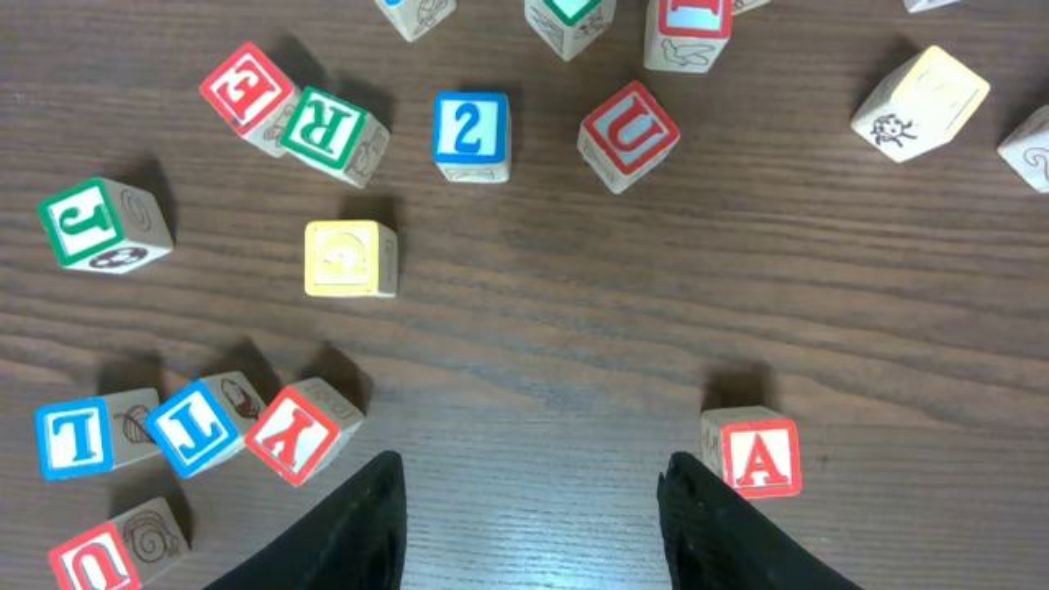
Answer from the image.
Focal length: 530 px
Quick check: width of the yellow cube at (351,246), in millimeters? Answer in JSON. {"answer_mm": 37}
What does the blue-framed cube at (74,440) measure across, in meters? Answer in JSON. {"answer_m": 0.029}
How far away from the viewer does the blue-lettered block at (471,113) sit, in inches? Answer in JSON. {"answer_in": 8.5}
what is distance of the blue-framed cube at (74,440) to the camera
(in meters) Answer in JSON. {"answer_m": 0.215}
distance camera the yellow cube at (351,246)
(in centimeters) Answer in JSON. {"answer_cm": 21.5}
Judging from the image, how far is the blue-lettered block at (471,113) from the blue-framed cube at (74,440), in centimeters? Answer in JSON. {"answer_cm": 20.9}
